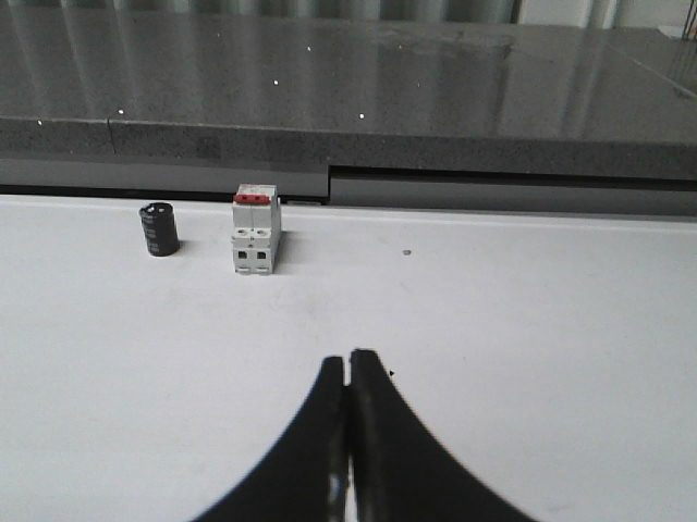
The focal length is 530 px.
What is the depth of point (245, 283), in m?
0.493
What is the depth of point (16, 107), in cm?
57.8
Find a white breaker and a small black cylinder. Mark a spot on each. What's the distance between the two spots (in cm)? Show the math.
White breaker: at (255, 201), depth ≈ 47.7 cm
Small black cylinder: at (156, 214), depth ≈ 50.0 cm
Offset across the image ≈ 9.6 cm
Depth offset = 50.0 - 47.7 = 2.3 cm
Distance = √(offset across the image² + depth offset²) = √(9.6² + 2.3²) = 9.9 cm
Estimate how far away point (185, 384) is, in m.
0.392
